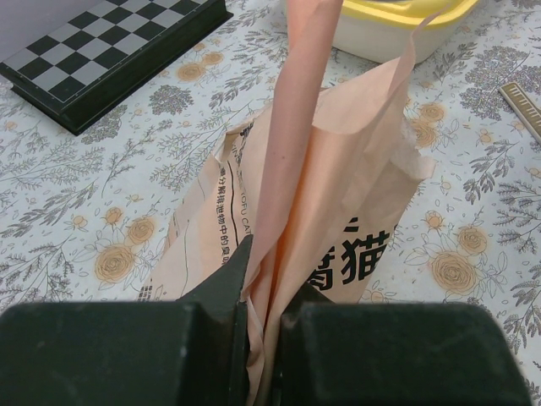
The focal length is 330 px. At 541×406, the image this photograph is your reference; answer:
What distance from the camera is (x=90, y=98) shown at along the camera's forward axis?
0.41 m

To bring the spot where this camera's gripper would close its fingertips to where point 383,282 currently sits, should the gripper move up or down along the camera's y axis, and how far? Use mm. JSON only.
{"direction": "down", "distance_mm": 53}

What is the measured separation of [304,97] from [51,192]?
0.40m

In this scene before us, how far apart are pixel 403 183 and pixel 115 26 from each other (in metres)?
0.49

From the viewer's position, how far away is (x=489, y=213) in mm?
334

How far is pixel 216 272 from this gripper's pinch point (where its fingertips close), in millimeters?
50

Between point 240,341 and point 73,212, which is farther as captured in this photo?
point 73,212

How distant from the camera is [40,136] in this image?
424mm

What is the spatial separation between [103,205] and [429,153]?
0.37 m

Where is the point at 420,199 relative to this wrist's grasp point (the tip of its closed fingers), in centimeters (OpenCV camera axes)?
(16.6, -2.5, 19.7)

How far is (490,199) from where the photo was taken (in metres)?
0.34

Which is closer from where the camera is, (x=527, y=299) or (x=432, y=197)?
(x=527, y=299)

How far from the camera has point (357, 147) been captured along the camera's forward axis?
0.243 feet

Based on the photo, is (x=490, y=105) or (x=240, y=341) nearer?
(x=240, y=341)

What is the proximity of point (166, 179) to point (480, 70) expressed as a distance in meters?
0.43

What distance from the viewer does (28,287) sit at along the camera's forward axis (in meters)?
0.32

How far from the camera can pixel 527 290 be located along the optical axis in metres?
0.29

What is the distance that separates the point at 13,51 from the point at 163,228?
15.58 inches

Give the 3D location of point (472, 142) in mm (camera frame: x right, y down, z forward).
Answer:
(243, -74, 381)

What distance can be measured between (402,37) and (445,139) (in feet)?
0.43

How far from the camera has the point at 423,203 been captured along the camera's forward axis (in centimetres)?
34.4

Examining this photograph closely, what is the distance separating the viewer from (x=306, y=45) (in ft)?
0.21

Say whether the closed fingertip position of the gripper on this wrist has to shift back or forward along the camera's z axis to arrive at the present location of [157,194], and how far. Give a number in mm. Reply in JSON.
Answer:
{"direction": "forward", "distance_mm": 219}

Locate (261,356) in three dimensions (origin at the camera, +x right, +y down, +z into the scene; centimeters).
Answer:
(-0.1, 3.5, 7.7)

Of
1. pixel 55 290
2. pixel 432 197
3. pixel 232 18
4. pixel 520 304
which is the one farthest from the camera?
pixel 232 18

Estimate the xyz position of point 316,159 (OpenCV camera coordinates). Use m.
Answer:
(0.011, -0.010, 0.072)

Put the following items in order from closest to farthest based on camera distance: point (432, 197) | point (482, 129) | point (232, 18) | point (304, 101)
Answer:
point (304, 101) < point (432, 197) < point (482, 129) < point (232, 18)
